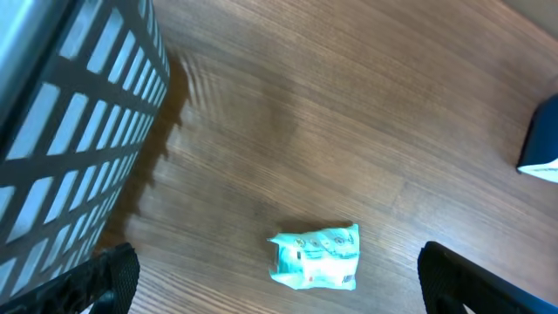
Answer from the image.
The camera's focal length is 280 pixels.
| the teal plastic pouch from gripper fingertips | 23.3 cm |
